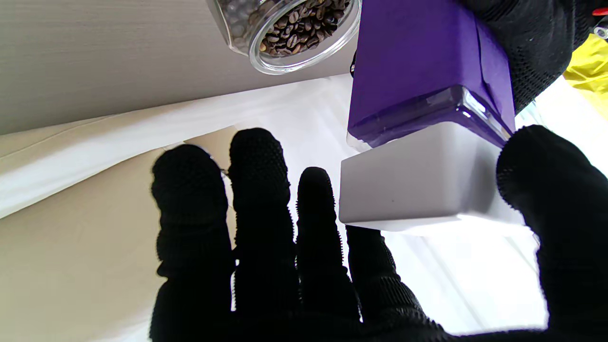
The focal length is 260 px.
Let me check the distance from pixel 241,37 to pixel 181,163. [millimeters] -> 128 mm
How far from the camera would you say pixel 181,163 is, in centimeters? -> 7.2 cm
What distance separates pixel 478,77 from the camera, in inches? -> 3.3 in
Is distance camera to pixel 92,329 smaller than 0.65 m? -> yes
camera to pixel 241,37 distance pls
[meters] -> 0.169 m
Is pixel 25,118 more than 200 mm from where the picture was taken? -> yes
